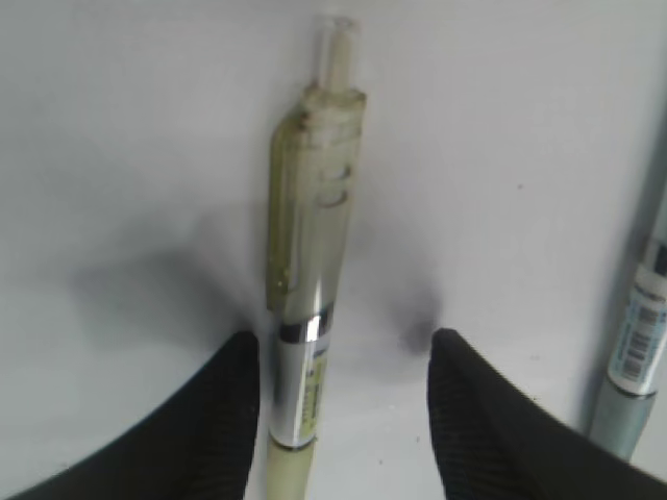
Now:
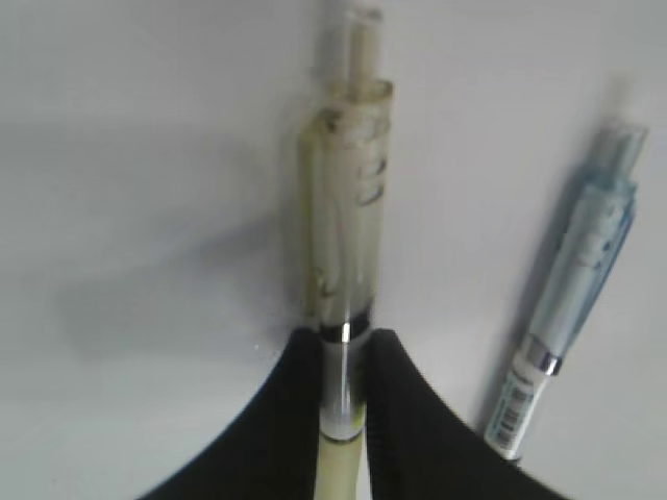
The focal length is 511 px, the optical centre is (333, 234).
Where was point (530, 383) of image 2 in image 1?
[662, 299]
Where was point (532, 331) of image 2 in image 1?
[656, 237]
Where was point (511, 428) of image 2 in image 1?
[641, 356]
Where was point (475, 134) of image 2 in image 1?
out of view
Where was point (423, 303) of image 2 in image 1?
[518, 217]
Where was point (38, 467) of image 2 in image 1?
hidden
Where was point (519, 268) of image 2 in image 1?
[633, 160]
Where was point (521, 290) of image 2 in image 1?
[638, 187]
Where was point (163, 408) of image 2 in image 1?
hidden
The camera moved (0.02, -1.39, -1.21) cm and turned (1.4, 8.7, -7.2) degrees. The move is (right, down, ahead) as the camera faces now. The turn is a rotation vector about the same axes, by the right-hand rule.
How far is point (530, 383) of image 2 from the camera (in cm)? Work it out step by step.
Match in image 1: (662, 299)
Lens distortion: small
With the camera's turn undone = (662, 299) rotated by (-1.4, -8.7, 7.2) degrees = (552, 339)
Parallax in y = 339 − 383 = -44 px
Pixels from centre = 339 − 234 = 105 px
Depth = (focal length × move down − pixels from centre × move ahead) / parallax = (511 × (-1.39) − 105 × (-1.21)) / (-44) = (-710.29 − (-127.05)) / (-44) = -583.24 / (-44) = 13.3 cm
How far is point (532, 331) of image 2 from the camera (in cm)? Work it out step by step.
Match in image 1: (656, 237)
Lens distortion: small
With the camera's turn undone = (656, 237) rotated by (-1.4, -8.7, 7.2) degrees = (553, 282)
Parallax in y = 282 − 331 = -49 px
Pixels from centre = 282 − 234 = 48 px
Depth = (focal length × move down − pixels from centre × move ahead) / parallax = (511 × (-1.39) − 48 × (-1.21)) / (-49) = (-710.29 − (-58.08)) / (-49) = -652.21 / (-49) = 13.3 cm
